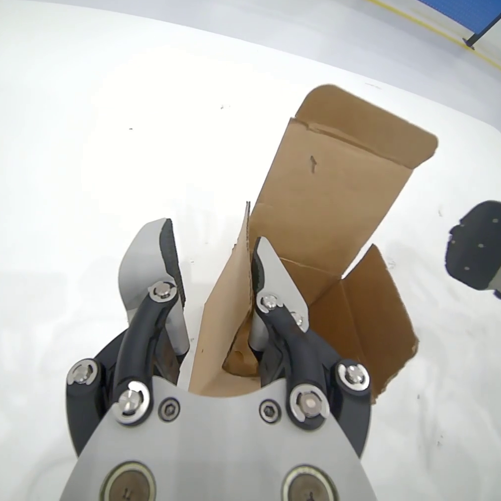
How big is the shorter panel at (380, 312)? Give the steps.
Physical span ~ 6.6 cm
Endpoints: (364, 255), (397, 373)
Apparent span = sqrt((397 - 364)**2 + (373 - 255)**2) = 123 px
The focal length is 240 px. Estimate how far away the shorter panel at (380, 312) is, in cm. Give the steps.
Depth = focal length * physical span / apparent span = 240 * 6.6 / 123 = 12.9 cm
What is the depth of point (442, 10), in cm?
199.1
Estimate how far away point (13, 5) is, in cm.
26.0
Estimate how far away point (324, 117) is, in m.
0.118
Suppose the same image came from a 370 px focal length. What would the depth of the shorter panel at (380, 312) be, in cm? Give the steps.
Depth = focal length * physical span / apparent span = 370 * 6.6 / 123 = 19.9 cm
